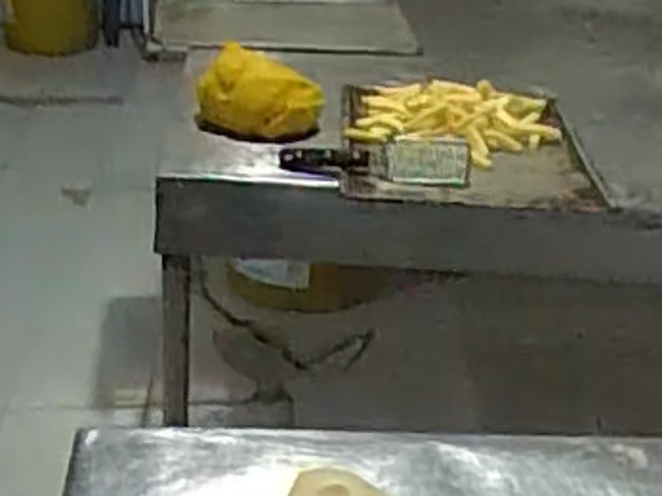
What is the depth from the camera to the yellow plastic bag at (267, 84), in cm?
153.5
